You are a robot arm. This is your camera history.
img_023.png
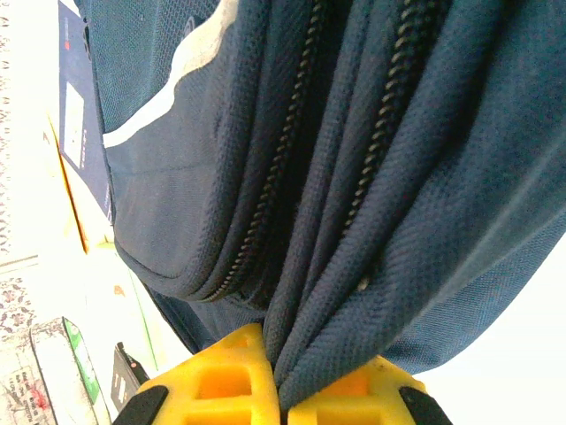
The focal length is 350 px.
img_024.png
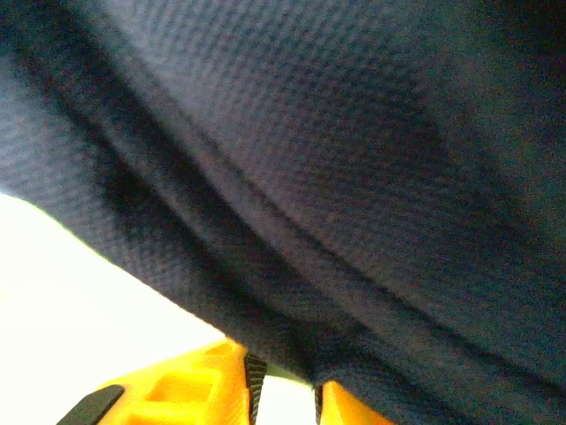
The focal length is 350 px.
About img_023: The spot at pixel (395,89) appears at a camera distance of 0.047 m.
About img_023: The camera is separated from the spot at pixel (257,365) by 0.071 m.
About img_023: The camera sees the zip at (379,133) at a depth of 0.050 m.
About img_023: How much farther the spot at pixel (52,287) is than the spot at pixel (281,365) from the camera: 0.705 m.
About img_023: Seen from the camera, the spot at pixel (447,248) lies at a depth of 0.046 m.
